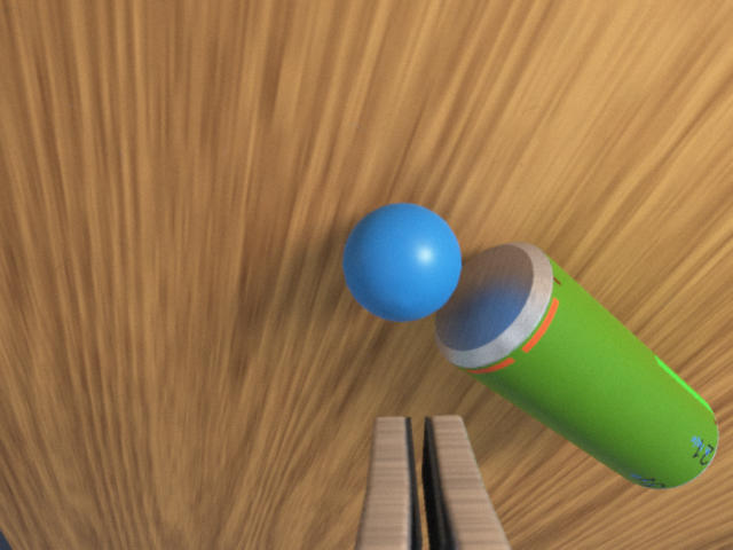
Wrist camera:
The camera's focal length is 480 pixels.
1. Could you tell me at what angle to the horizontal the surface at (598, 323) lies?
72 degrees
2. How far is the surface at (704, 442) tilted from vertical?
41 degrees
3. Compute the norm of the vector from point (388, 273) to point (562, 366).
7 centimeters
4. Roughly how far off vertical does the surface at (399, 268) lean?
54 degrees
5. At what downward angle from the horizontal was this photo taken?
48 degrees
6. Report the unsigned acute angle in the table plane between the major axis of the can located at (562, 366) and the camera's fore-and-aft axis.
51 degrees
